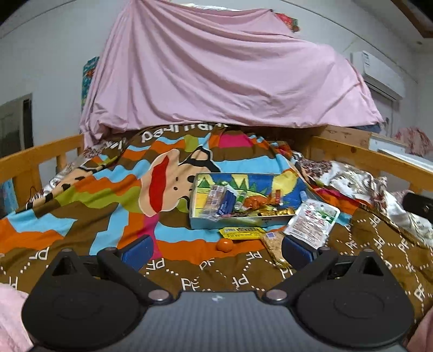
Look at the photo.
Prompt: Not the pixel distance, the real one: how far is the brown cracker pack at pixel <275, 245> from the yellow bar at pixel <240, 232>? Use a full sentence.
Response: The real-world distance between the brown cracker pack at pixel <275, 245> and the yellow bar at pixel <240, 232> is approximately 8.4 centimetres.

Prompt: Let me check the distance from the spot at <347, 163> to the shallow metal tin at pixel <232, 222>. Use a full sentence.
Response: The direct distance between the spot at <347, 163> and the shallow metal tin at pixel <232, 222> works out to 57.9 centimetres.

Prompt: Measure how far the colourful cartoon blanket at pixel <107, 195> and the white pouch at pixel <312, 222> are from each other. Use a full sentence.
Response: A straight line from the colourful cartoon blanket at pixel <107, 195> to the white pouch at pixel <312, 222> would be 50.9 centimetres long.

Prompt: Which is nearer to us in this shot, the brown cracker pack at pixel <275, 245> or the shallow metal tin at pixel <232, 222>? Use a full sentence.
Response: When the brown cracker pack at pixel <275, 245> and the shallow metal tin at pixel <232, 222> are compared by distance to the camera, the closer is the brown cracker pack.

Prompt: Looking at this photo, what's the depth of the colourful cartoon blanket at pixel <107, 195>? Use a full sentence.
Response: Seen from the camera, the colourful cartoon blanket at pixel <107, 195> lies at a depth of 44.8 centimetres.

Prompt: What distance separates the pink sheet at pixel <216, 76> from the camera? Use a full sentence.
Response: From the viewpoint of this photo, the pink sheet at pixel <216, 76> is 85.4 centimetres away.

